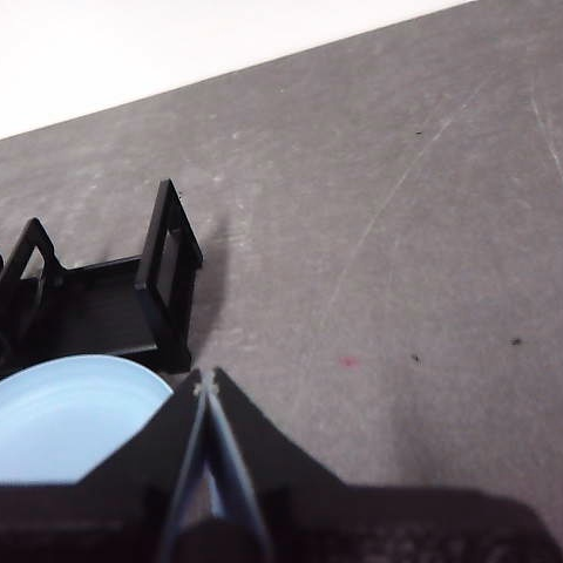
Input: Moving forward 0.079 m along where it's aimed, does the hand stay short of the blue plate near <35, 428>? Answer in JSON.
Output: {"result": true}
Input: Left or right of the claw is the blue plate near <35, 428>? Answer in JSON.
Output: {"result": "left"}
